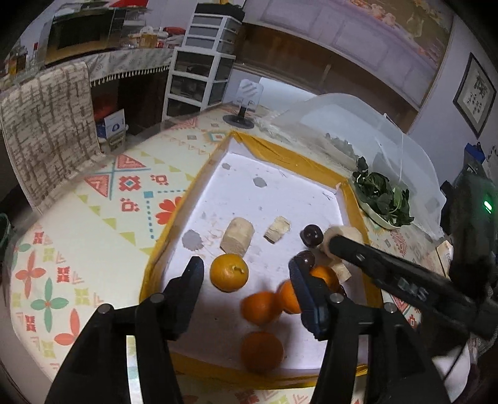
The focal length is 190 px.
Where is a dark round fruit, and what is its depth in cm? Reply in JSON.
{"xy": [312, 236], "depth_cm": 22.3}
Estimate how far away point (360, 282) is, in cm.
20.1
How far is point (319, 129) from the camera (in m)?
0.47
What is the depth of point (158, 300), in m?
0.07
